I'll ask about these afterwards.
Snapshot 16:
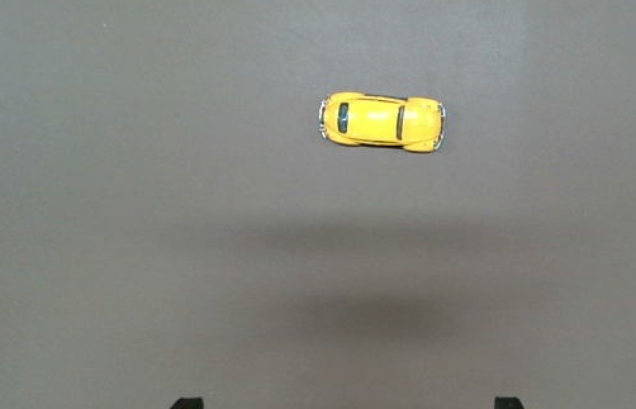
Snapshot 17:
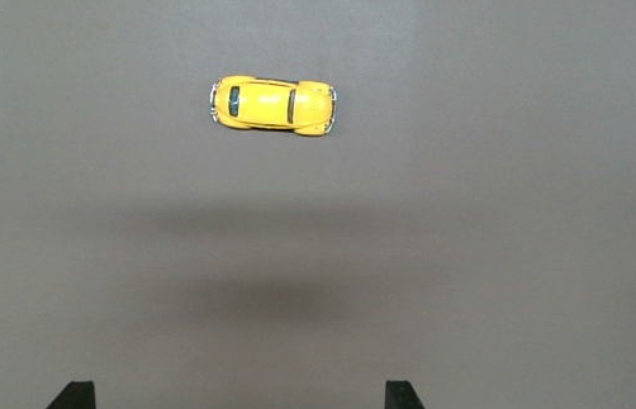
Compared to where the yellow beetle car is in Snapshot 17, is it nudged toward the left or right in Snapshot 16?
right

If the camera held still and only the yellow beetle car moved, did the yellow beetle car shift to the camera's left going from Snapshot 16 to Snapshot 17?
yes

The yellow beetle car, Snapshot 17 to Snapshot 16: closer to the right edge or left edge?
right edge

